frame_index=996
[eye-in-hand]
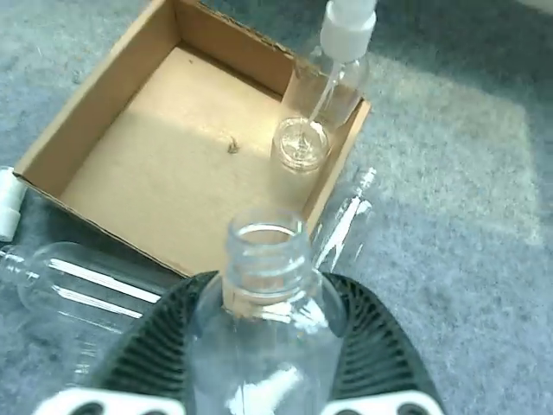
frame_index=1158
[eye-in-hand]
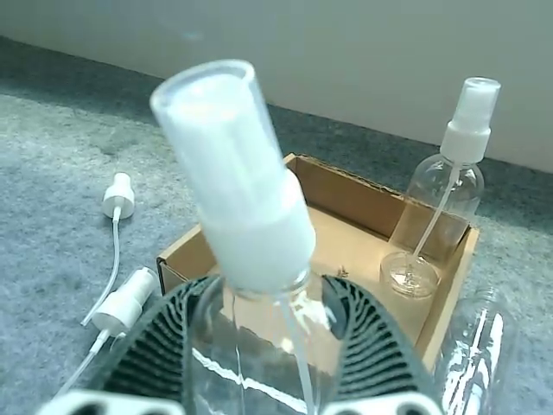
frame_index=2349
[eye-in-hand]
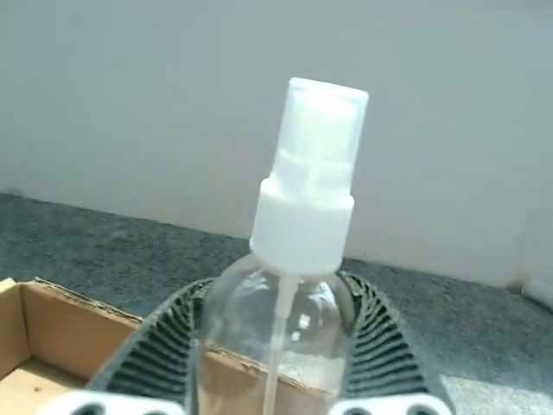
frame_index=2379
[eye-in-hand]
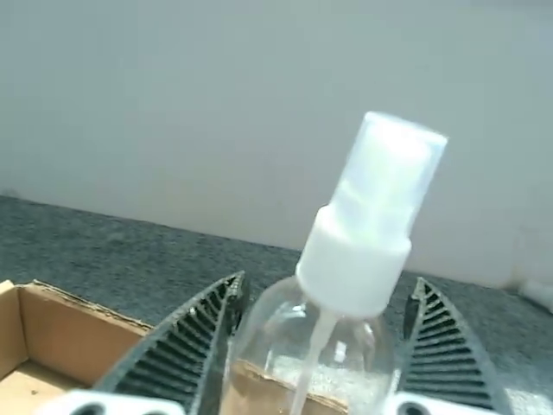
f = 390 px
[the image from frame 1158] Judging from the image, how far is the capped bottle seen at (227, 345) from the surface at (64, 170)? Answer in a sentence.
They're about 31.7 centimetres apart.
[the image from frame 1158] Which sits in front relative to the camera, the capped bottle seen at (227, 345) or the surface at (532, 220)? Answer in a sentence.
That would be the capped bottle seen at (227, 345).
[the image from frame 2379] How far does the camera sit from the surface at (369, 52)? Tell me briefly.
25.8 centimetres.
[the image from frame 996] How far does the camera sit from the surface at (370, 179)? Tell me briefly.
Depth: 28.6 centimetres.
